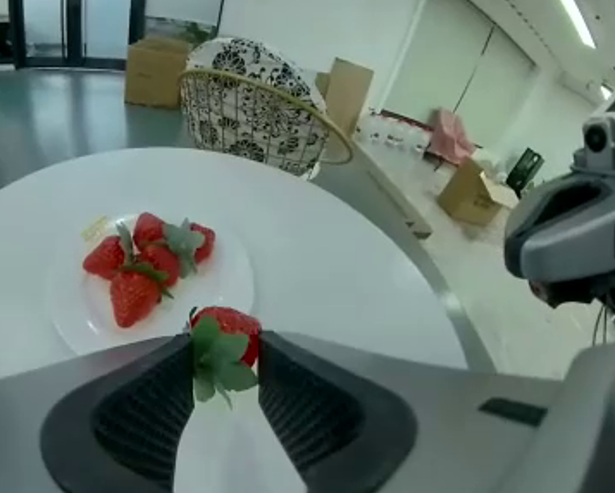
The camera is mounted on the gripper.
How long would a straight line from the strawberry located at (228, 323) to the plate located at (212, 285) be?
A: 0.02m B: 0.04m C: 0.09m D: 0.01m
C
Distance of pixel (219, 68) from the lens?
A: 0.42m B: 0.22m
A
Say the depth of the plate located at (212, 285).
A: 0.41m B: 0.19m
B
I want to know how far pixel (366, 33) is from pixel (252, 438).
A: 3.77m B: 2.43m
A
